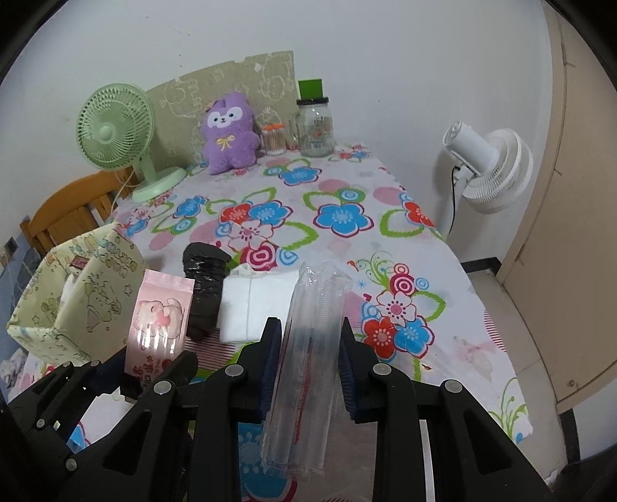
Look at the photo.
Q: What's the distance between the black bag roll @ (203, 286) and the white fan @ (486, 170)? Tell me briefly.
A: Approximately 720 millimeters.
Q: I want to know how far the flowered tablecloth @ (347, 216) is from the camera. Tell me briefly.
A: 323 millimeters.
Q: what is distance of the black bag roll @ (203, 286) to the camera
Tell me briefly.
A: Maybe 222 millimeters.
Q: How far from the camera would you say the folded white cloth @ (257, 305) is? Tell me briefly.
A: 203 millimeters from the camera.
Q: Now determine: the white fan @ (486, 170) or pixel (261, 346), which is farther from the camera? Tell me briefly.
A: I think the white fan @ (486, 170).
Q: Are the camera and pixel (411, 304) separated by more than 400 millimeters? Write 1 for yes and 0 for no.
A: 0
